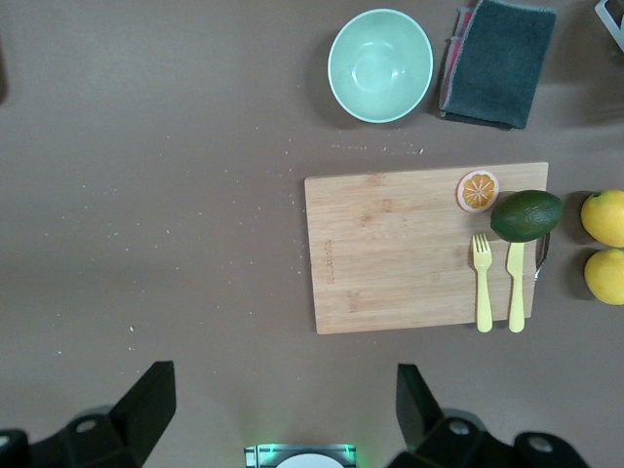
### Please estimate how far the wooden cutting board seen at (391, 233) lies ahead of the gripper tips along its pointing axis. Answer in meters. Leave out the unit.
0.367

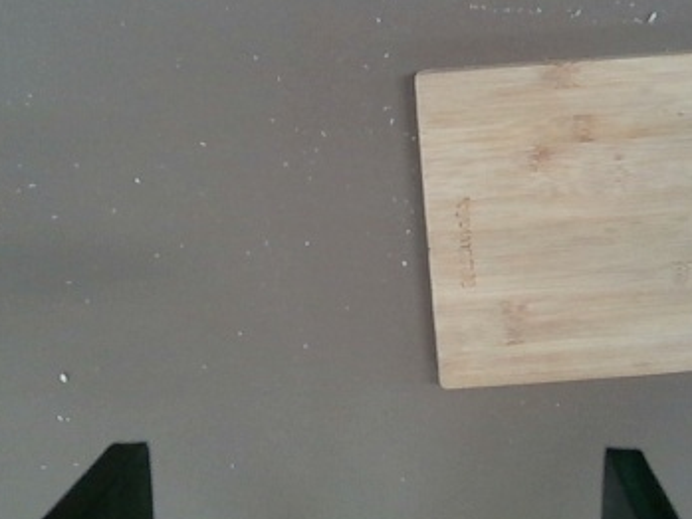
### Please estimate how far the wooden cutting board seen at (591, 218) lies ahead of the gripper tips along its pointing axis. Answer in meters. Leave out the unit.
0.372

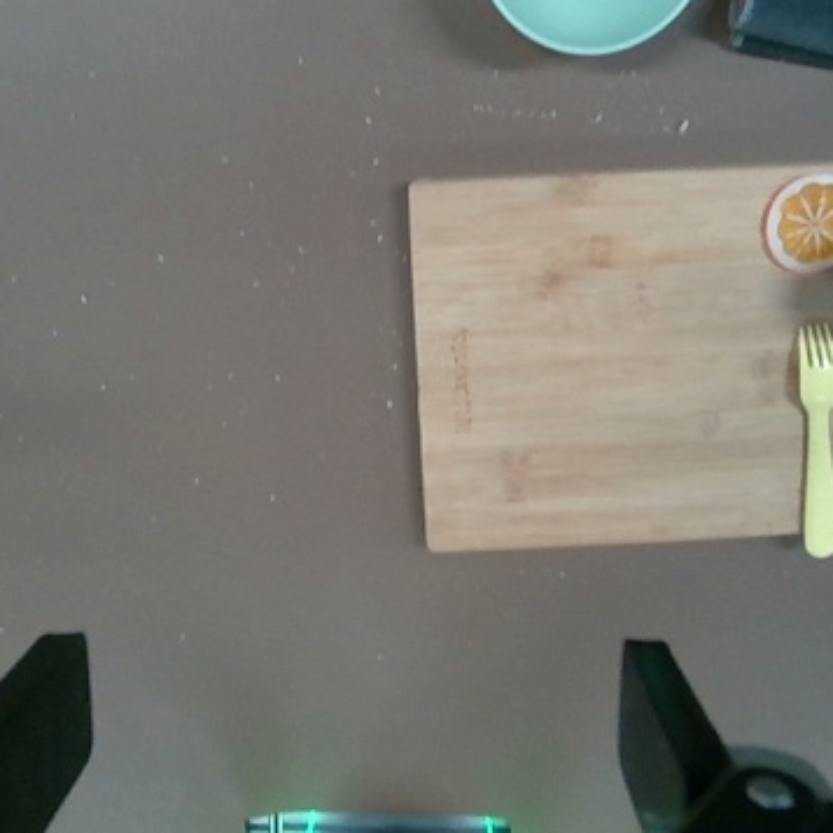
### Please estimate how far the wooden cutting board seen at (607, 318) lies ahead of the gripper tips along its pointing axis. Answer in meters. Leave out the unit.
0.377

